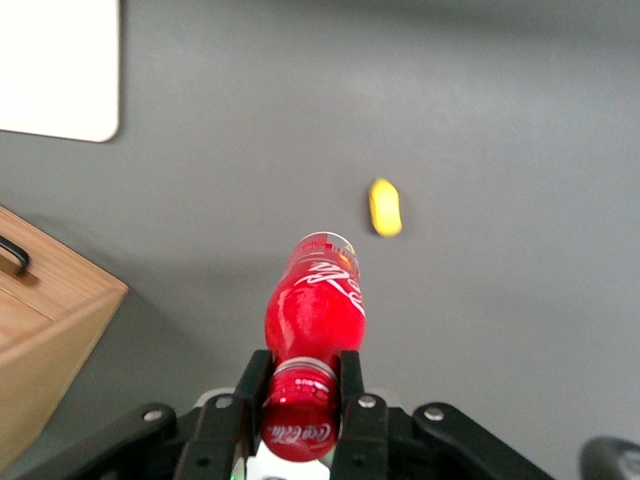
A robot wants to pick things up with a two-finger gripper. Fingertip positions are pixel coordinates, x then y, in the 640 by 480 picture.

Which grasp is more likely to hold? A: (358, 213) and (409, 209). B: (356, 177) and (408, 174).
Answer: A

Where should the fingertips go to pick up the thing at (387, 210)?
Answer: [[364, 208], [402, 204]]

